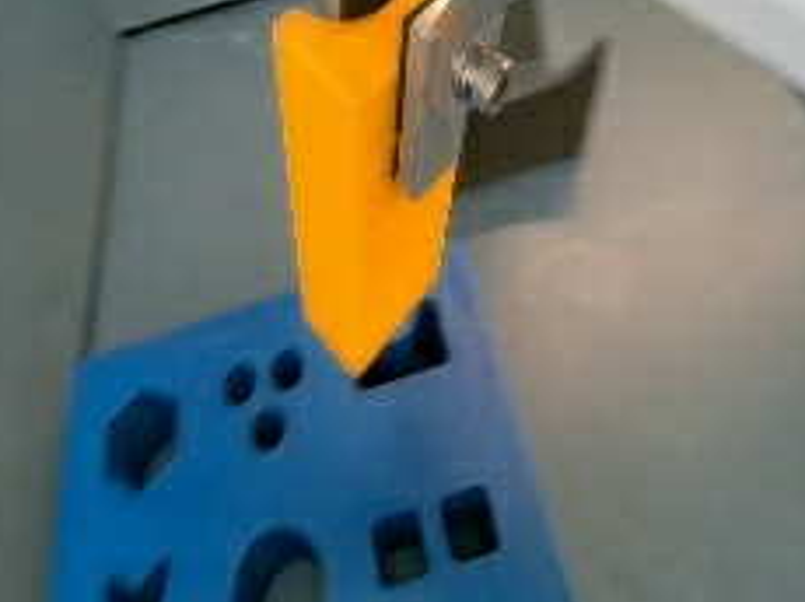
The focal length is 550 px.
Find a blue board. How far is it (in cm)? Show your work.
Pixel: (208, 460)
Opposite edges: (68, 467), (530, 467)
Apparent size = 530 - 68 = 462 px
Actual size ≈ 23.1 cm
Distance from the camera = focal length · actual size / apparent size = 550 · 23.1 / 462 = 27.5 cm
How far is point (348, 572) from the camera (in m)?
0.242
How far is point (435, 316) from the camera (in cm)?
30.5
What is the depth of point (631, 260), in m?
0.353
